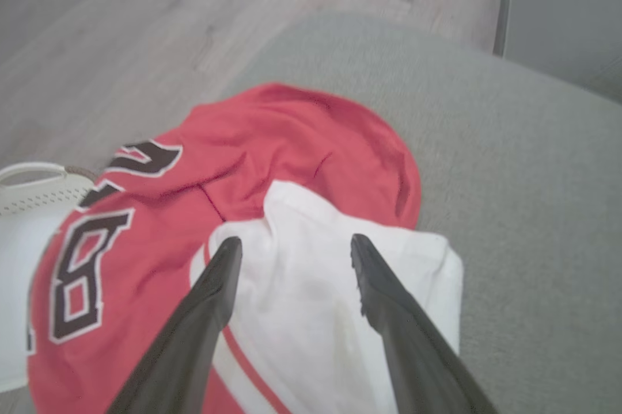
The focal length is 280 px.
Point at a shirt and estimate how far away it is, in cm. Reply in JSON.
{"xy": [295, 138], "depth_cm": 19.2}
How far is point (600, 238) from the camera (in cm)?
17.6
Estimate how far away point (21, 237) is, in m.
0.461
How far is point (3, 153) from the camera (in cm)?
61.1
